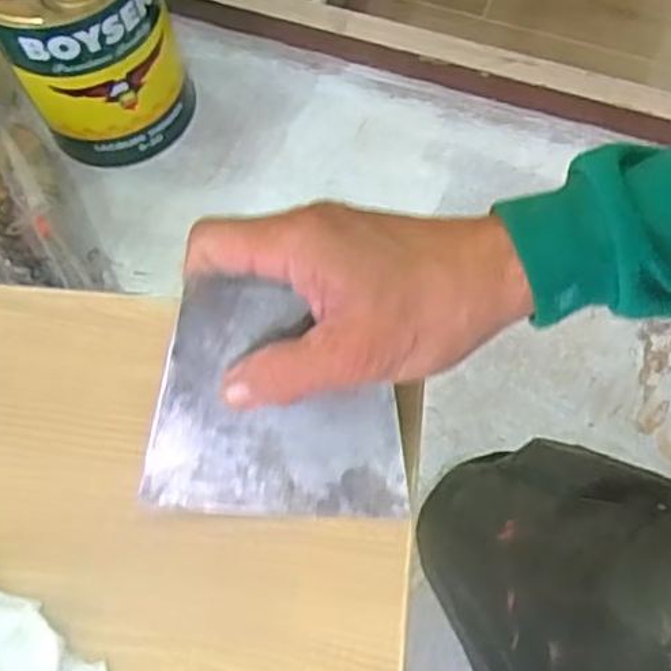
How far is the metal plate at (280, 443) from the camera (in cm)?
31.8
